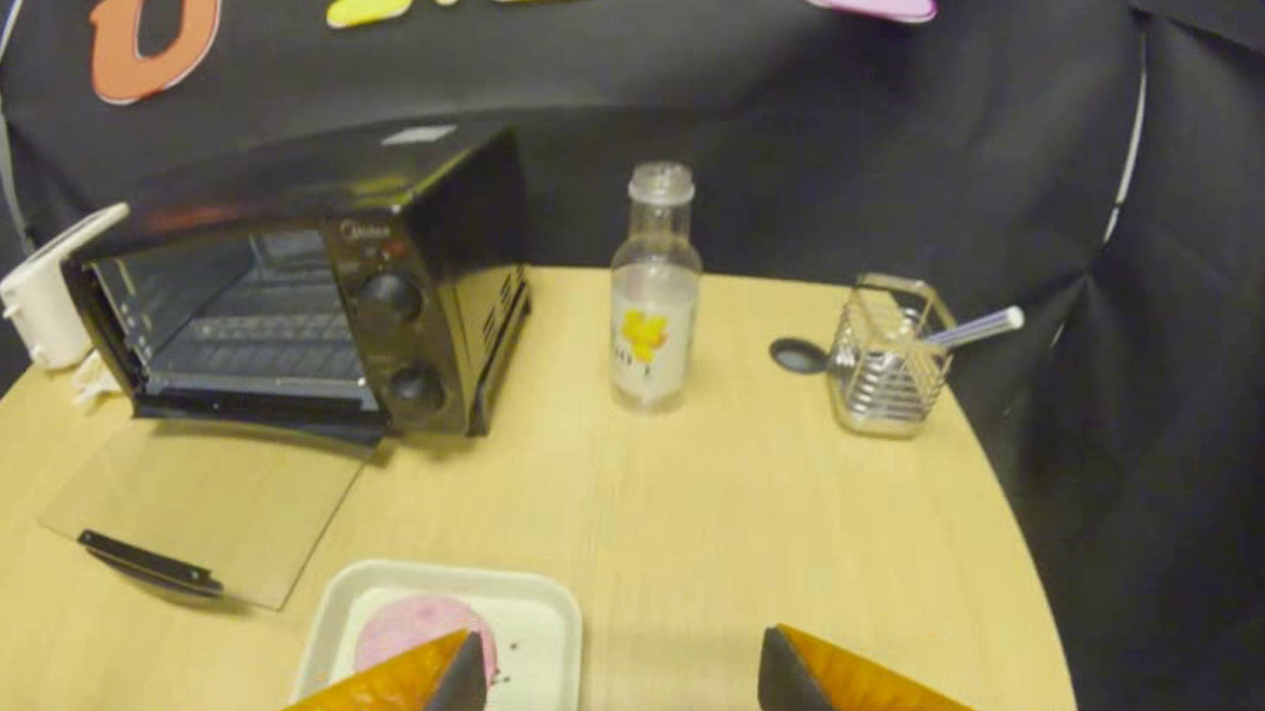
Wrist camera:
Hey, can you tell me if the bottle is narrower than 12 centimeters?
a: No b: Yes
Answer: b
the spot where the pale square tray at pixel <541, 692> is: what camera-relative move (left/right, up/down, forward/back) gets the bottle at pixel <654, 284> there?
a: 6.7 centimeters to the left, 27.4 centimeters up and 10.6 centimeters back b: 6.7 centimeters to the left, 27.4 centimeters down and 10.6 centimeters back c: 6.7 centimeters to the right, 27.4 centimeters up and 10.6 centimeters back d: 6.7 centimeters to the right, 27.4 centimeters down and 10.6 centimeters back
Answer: b
